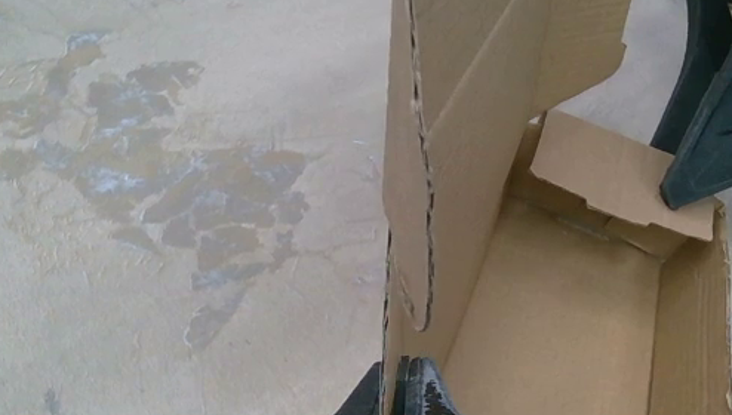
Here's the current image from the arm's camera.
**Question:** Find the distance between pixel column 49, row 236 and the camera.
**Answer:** 29.5 centimeters

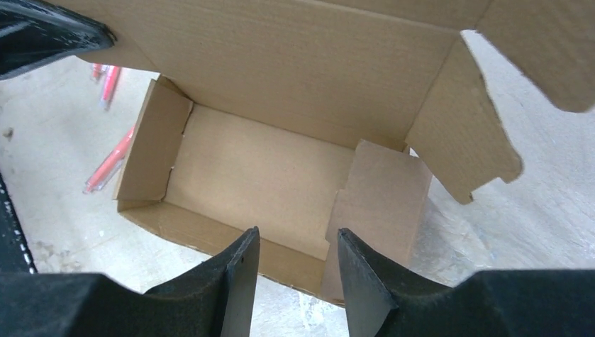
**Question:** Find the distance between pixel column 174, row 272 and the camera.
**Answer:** 28.0 centimeters

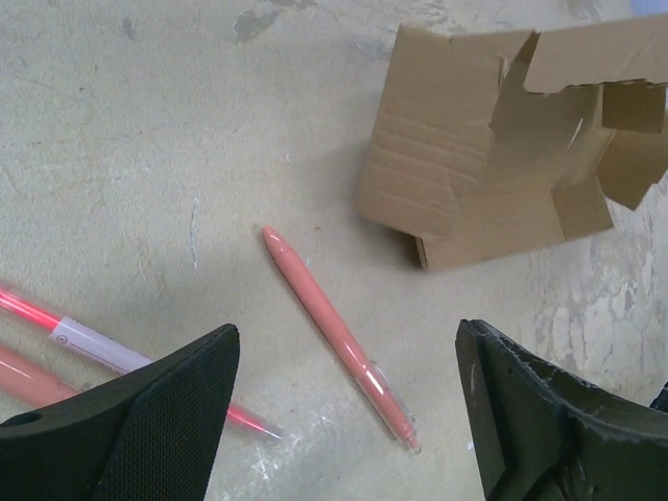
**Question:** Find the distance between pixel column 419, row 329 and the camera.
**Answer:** 26.9 centimeters

